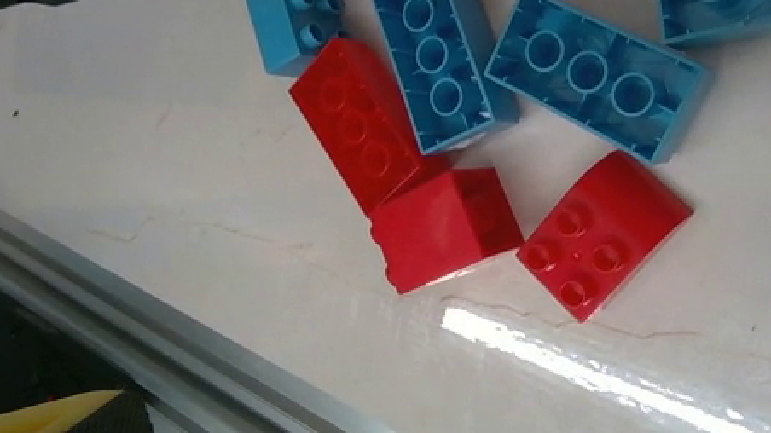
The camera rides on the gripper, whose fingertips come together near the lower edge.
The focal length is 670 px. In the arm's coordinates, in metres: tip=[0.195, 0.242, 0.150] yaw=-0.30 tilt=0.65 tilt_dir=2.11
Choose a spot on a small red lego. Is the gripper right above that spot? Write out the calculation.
Small red lego: at (620, 212)
Spot straight below the gripper: (691, 276)
Offset right in the picture ≈ -0.017 m
Offset up in the picture ≈ 0.021 m
Picture right, in the arm's axes = (cos(yaw), sin(yaw)) = (cos(-0.30), sin(-0.30)) = (0.955, -0.296)
Picture up, in the arm's axes = (-sin(yaw), cos(yaw)) = (0.296, 0.955)
Move = offset right · picture right + offset up · picture up = -0.017 · (0.955, -0.296) + 0.021 · (0.296, 0.955) = (-0.010, 0.025) m
New position = tip + move = (0.195, 0.242) + (-0.010, 0.025) = (0.185, 0.267) m
Length of the move = √((-0.010)² + 0.025²) = 0.027 m
Lined up (within 0.02 m)? 0.027 ≥ 0.02, so no
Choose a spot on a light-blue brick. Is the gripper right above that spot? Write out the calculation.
Light-blue brick: at (434, 24)
Spot straight below the gripper: (691, 276)
Offset right in the picture ≈ -0.083 m
Offset up in the picture ≈ 0.083 m
Picture right, in the arm's axes = (cos(yaw), sin(yaw)) = (cos(-0.30), sin(-0.30)) = (0.955, -0.296)
Picture up, in the arm's axes = (-sin(yaw), cos(yaw)) = (0.296, 0.955)
Move = offset right · picture right + offset up · picture up = -0.083 · (0.955, -0.296) + 0.083 · (0.296, 0.955) = (-0.055, 0.104) m
New position = tip + move = (0.195, 0.242) + (-0.055, 0.104) = (0.140, 0.346) m
Length of the move = √((-0.055)² + 0.104²) = 0.118 m
Lined up (within 0.02 m)? 0.118 ≥ 0.02, so no
